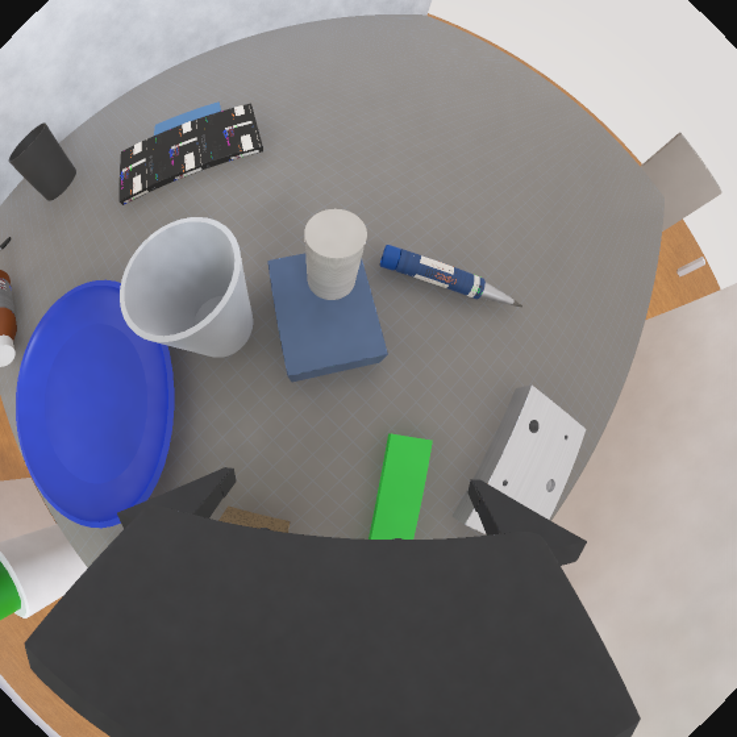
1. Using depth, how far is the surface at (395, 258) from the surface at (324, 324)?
~75 mm
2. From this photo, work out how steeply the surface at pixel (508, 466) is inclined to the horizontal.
~0°
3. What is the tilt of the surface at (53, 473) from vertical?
~65°
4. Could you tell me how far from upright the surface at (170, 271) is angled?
~8°
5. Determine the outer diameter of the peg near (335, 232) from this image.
~31 mm
